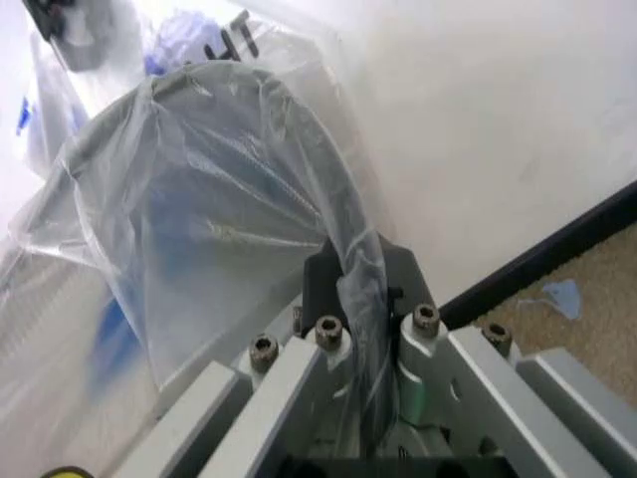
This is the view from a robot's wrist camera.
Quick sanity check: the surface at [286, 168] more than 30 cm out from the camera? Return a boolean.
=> false
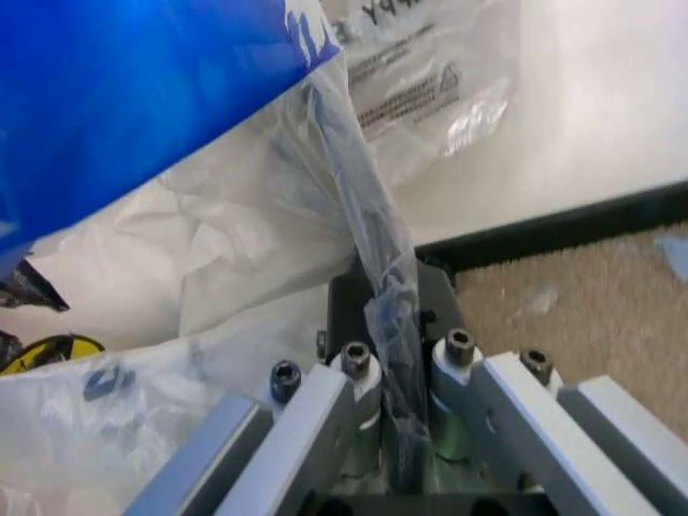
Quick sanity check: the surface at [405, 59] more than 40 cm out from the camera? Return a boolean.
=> false
